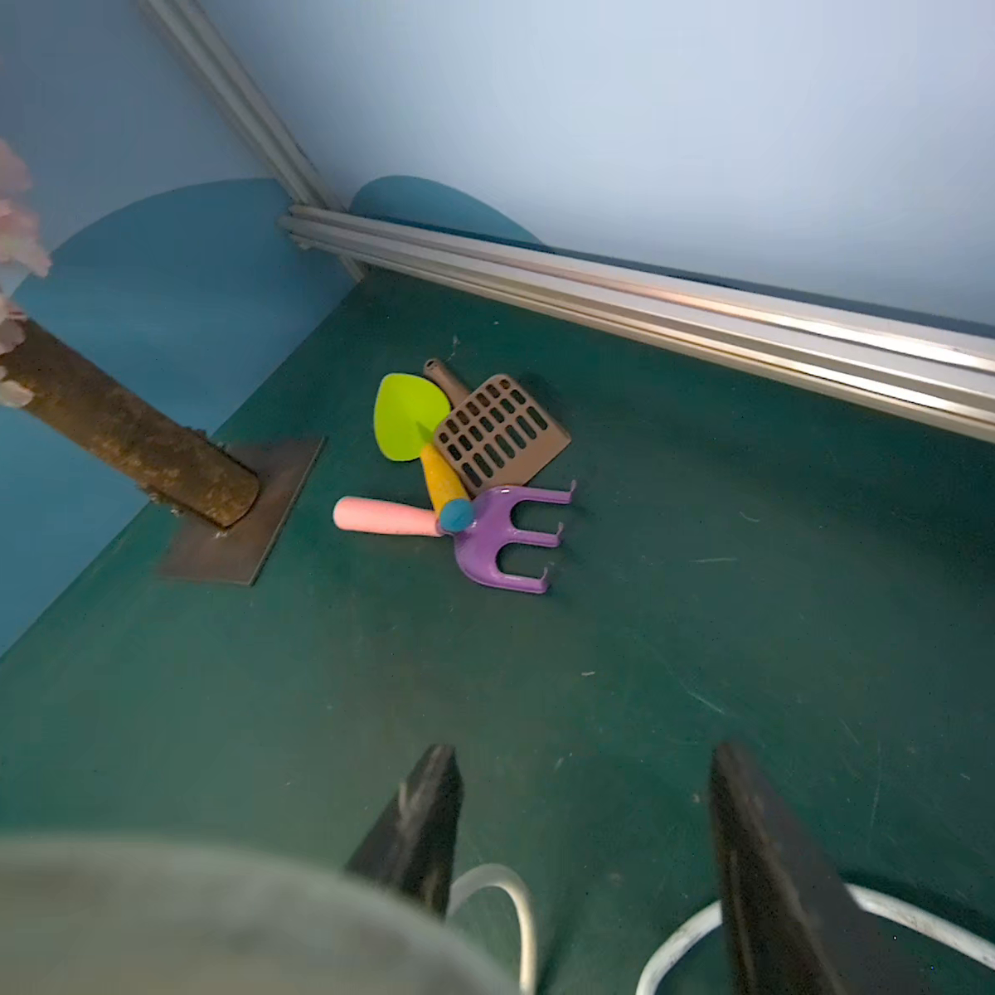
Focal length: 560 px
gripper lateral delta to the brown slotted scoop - left 6.4cm
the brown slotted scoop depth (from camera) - 44.4cm
